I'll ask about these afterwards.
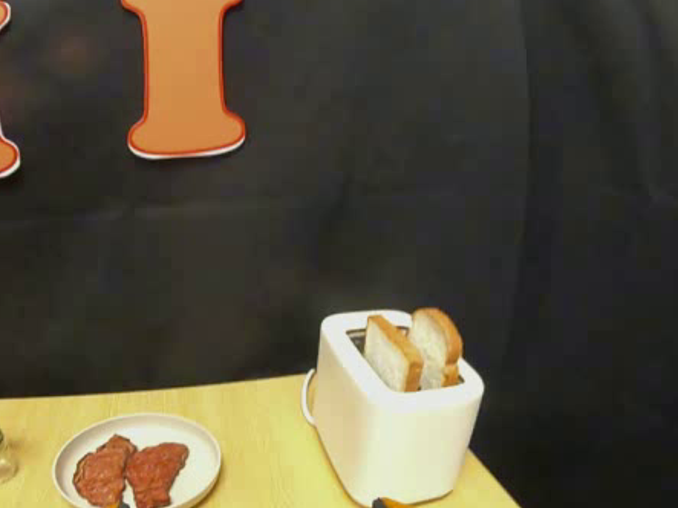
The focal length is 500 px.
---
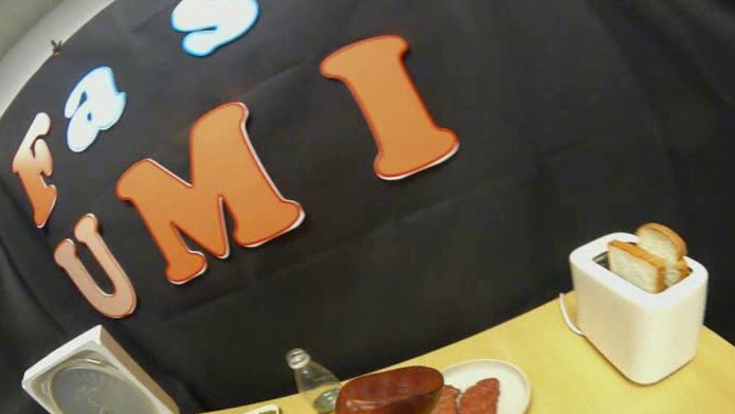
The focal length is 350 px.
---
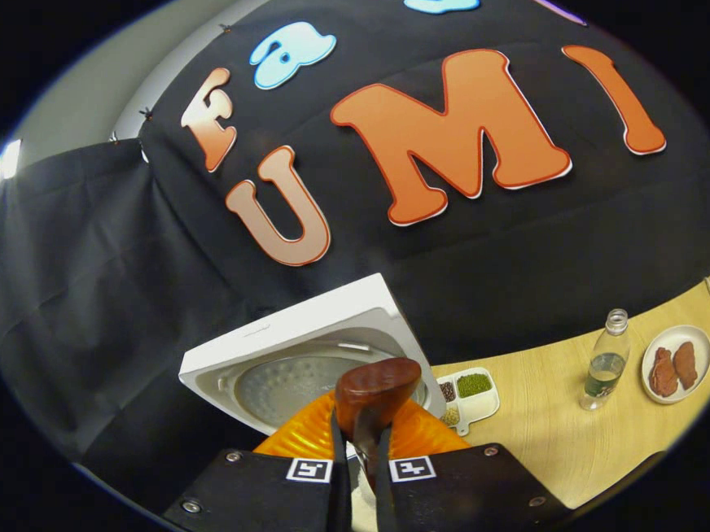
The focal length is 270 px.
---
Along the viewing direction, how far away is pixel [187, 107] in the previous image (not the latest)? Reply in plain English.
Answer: 61.5 centimeters or so.
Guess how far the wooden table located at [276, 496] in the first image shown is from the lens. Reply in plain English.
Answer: The depth is 48.3 centimeters.
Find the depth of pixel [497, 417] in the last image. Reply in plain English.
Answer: The depth is 35.9 centimeters.
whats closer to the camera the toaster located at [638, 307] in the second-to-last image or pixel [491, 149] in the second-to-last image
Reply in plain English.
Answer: That would be the toaster located at [638, 307] in the second-to-last image.
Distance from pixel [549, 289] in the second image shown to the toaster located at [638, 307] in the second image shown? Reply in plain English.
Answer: My estimate is 37.6 centimeters.
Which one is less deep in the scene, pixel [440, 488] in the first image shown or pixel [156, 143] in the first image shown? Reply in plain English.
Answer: Pixel [440, 488] in the first image shown, by the look of it.
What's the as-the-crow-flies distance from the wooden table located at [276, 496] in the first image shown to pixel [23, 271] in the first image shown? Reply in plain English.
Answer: That's roughly 50.9 centimeters.
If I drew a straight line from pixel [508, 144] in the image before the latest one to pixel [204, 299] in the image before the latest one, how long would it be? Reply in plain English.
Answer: The distance is about 74.9 centimeters.
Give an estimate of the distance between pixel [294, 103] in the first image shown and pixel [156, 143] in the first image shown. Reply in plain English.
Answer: I get 20.7 centimeters.
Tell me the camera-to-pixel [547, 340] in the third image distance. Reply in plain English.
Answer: It's about 48.2 centimeters away.
